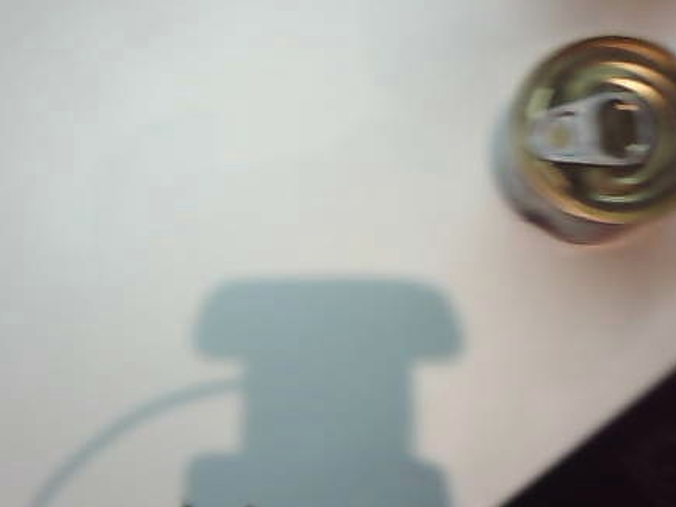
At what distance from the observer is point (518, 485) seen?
0.225 metres

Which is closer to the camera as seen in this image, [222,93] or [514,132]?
[514,132]

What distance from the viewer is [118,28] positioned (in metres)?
0.265

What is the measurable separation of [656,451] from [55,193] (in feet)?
0.740

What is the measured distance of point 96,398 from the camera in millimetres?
244

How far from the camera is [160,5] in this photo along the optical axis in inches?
10.42

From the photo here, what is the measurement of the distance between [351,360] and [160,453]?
72 millimetres

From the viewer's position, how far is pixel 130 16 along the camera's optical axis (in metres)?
0.265

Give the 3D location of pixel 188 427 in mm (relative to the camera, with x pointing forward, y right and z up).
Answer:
(239, -51, -59)

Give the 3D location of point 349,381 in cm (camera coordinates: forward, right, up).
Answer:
(23.5, 0.4, -4.2)

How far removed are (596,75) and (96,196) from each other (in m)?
0.171

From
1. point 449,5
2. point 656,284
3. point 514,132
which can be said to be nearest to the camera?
point 514,132

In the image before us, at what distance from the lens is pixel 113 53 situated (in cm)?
26.4

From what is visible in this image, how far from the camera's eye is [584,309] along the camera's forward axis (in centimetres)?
23.1

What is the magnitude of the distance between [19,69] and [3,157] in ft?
0.115

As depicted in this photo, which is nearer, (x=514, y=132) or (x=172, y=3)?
(x=514, y=132)

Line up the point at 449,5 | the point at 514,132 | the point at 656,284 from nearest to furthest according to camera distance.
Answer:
the point at 514,132 → the point at 656,284 → the point at 449,5

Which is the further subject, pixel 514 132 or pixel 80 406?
pixel 80 406

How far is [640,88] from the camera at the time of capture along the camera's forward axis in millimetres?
203

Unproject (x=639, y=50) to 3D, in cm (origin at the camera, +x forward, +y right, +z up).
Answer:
(20.4, 8.3, 5.6)

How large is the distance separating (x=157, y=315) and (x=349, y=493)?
0.089 metres

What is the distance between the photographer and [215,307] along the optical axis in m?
0.244

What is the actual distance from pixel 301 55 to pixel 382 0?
0.035 meters
